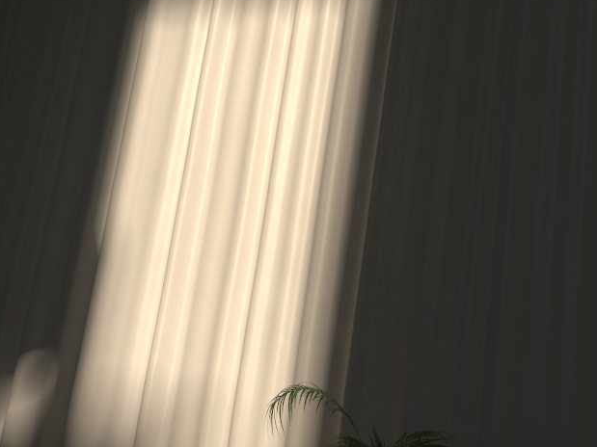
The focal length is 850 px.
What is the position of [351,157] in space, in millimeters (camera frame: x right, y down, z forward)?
(332, -408, 5365)

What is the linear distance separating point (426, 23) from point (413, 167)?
0.96 m

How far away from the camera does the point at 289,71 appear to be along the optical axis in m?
5.71

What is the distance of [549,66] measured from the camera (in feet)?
16.3

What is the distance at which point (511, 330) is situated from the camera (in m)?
4.60

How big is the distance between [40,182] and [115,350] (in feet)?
5.02

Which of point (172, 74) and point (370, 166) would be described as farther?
point (172, 74)

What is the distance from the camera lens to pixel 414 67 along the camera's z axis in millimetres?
5352

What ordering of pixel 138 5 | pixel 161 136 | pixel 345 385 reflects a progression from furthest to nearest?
pixel 138 5 → pixel 161 136 → pixel 345 385

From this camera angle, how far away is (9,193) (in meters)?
6.45

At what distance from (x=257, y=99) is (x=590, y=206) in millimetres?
2287

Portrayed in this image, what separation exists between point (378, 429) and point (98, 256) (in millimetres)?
2362

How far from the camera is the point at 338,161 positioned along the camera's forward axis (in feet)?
17.5

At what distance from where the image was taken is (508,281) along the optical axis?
4.70 m

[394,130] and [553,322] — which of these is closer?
[553,322]

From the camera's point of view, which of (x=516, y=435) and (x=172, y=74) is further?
(x=172, y=74)

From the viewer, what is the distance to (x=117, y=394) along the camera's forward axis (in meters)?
5.50

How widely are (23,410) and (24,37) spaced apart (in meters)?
3.00

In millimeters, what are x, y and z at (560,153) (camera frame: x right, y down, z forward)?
(1468, -386, 4797)

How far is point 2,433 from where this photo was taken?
227 inches

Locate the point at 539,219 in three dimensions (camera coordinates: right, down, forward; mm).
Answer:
(1331, -21, 4698)

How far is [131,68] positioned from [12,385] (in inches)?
97.0

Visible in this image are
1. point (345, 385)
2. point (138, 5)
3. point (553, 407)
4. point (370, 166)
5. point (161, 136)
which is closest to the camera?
point (553, 407)
